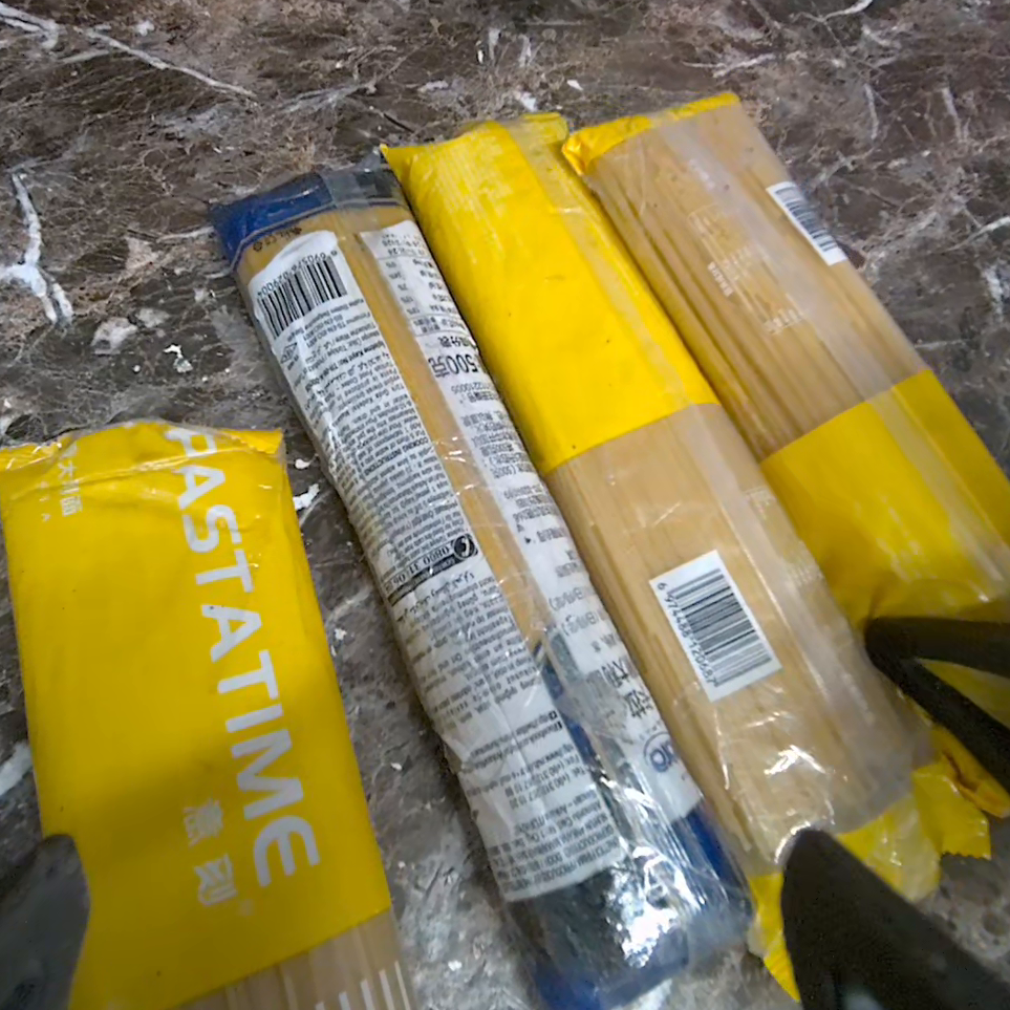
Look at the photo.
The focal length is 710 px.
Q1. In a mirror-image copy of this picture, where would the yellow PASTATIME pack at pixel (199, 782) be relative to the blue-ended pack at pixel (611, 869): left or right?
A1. Right

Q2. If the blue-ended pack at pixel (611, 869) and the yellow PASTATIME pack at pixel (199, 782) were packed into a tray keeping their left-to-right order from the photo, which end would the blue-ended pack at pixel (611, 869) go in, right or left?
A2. Right

